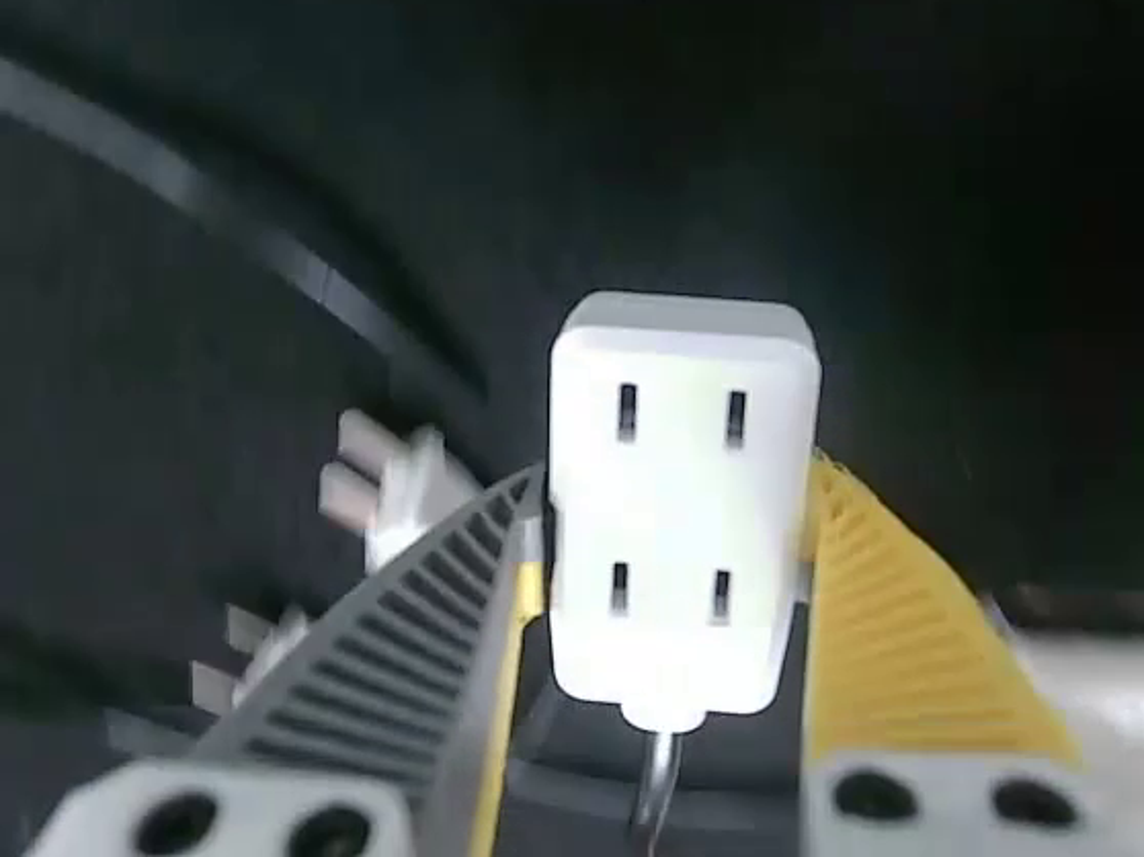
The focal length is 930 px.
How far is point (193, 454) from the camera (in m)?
0.189
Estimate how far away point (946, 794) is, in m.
0.073
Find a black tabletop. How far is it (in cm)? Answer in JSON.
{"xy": [987, 121], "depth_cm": 16.2}
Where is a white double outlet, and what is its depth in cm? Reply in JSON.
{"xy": [679, 384], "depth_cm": 11.3}
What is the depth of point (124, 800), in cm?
7.0
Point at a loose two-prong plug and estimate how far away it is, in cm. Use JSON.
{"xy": [386, 474], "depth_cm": 18.0}
